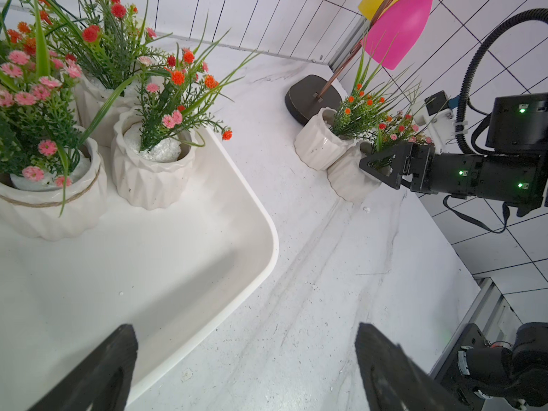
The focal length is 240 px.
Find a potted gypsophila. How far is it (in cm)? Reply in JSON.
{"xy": [157, 135], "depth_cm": 22.1}
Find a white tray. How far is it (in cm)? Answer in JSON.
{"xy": [37, 301], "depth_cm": 21.4}
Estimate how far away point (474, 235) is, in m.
0.610
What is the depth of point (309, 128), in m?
0.451
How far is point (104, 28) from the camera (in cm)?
21.2
